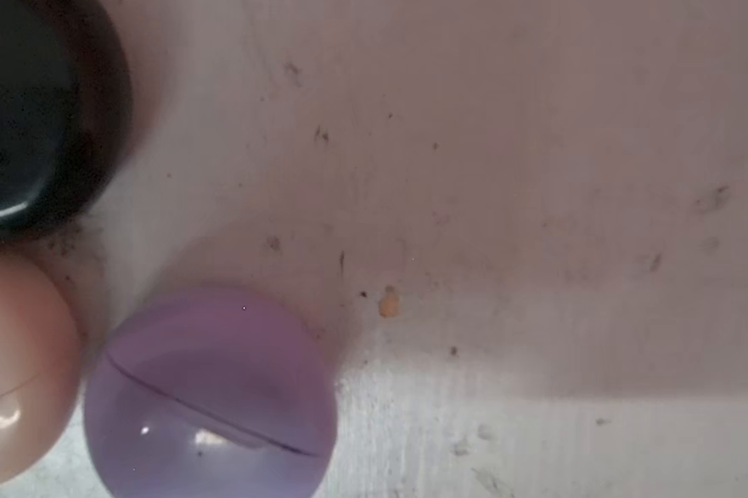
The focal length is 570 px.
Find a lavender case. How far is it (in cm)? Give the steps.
Position in the image: (210, 412)
Endpoints: (84, 424), (336, 407)
Apparent span = √((336 − 84)² + (424 − 407)²) = 253 px
Real span ≈ 4.7 cm
Distance from the camera = focal length × real span ÷ apparent span = 570 × 4.7 ÷ 253 = 10.6 cm
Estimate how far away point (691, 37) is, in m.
0.101
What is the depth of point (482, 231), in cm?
11.2
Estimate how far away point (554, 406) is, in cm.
12.1
